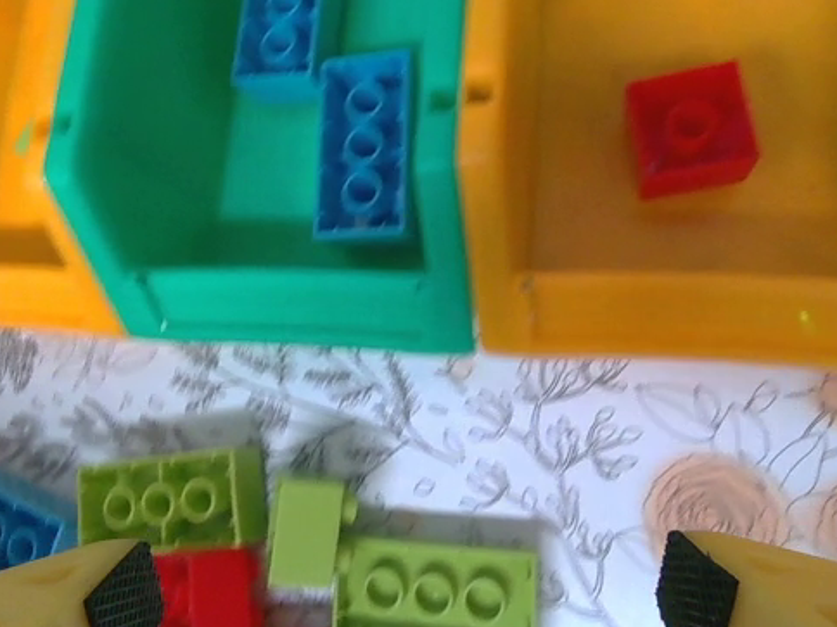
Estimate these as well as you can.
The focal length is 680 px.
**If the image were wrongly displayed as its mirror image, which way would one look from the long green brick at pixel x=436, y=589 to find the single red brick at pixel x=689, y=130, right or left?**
left

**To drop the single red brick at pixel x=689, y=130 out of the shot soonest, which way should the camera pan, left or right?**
left

